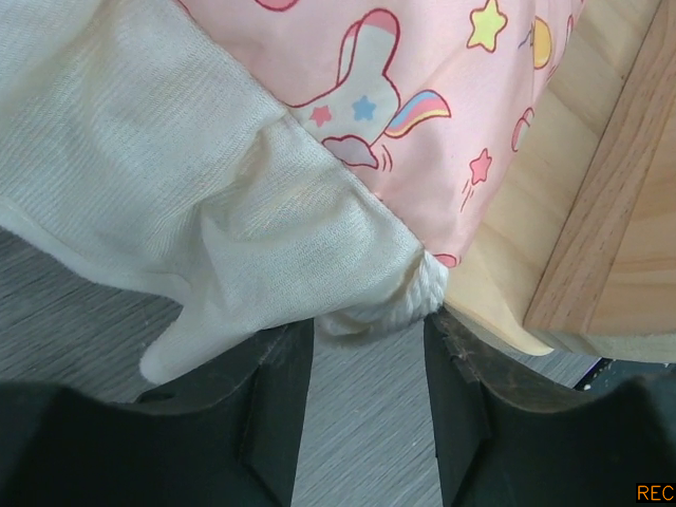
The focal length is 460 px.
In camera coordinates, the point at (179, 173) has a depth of 10.7 cm.
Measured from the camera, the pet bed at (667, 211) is 12.0 cm away.
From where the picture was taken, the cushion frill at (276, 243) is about 11.0 cm away.
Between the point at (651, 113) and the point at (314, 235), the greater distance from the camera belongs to the point at (651, 113).
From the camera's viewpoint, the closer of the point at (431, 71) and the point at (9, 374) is the point at (431, 71).
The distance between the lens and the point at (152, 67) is 10.0 cm.
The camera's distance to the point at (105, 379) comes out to 19.1 cm.
